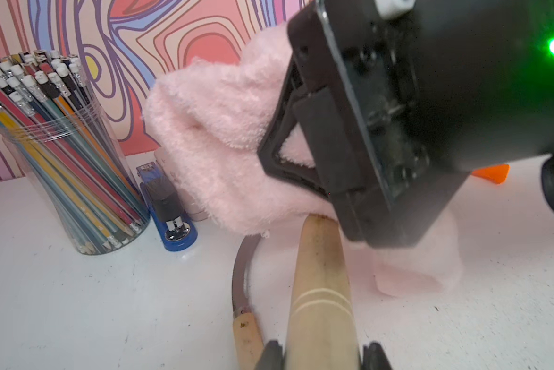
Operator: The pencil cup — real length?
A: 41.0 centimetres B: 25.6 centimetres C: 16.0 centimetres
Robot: C
